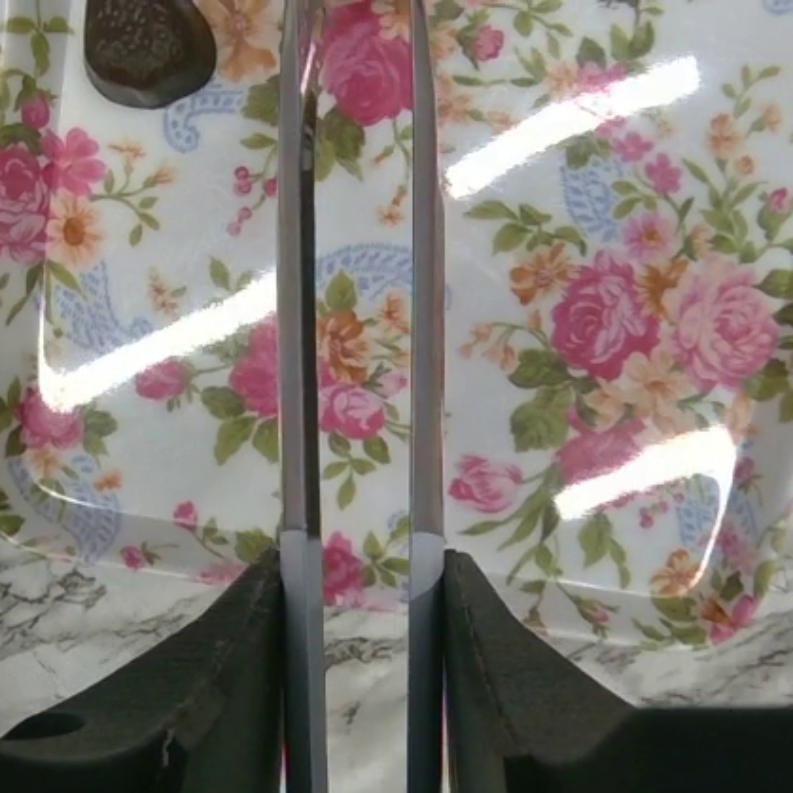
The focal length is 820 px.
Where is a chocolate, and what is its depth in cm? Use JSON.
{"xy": [146, 36], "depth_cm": 18.4}
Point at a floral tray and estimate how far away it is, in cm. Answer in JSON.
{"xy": [669, 131], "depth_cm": 20.9}
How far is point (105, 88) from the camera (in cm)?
19.0
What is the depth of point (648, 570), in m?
0.235
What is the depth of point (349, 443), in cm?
22.1
